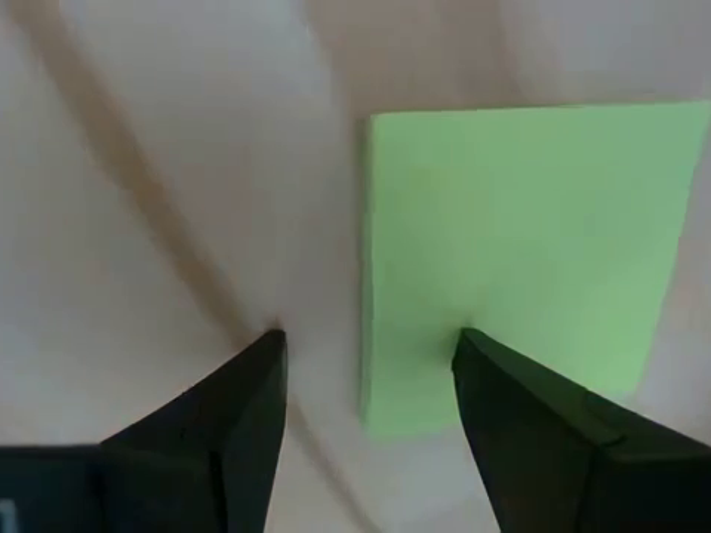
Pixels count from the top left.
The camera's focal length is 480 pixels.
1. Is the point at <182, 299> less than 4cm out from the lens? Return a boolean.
False
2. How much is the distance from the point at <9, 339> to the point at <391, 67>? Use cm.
8.5cm
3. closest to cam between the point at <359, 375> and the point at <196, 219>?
The point at <196, 219>
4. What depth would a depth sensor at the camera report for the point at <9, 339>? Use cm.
8.3cm
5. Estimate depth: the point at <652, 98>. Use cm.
10.4cm
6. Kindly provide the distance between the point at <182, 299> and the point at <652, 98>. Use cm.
10.6cm
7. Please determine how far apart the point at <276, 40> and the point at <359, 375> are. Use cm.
7.0cm
